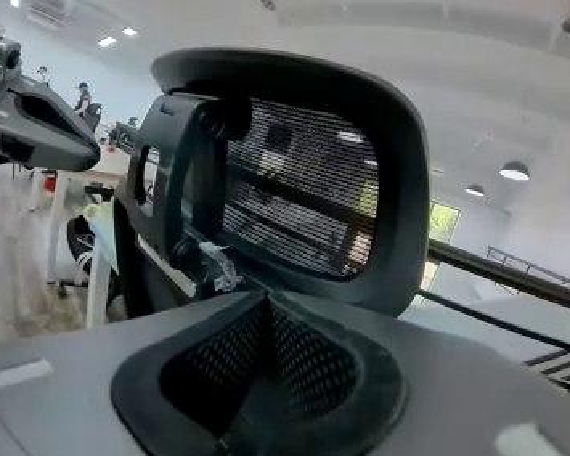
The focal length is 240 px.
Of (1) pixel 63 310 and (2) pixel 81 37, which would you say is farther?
(2) pixel 81 37

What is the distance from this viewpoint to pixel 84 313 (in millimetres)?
1124

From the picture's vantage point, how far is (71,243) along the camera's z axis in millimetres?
994

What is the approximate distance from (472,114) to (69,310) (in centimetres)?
581.2

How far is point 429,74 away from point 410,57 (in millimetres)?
486

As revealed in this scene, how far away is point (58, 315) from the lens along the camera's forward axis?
100.5 centimetres

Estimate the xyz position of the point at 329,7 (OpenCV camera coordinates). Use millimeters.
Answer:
(726, -3090, 2551)

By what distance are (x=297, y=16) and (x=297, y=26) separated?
8.23 inches

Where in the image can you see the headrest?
[313, 179]

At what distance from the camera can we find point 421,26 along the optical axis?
94.37 inches

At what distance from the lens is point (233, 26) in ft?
10.649

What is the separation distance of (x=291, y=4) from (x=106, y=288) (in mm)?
4063

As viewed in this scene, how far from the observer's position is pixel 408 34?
2.618 metres

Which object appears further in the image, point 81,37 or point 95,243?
point 81,37

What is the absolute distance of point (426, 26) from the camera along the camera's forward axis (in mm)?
2366

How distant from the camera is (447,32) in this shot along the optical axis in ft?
7.605

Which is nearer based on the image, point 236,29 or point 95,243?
point 95,243

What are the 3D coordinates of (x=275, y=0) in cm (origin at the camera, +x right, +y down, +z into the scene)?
(-7.9, -332.9, 260.7)
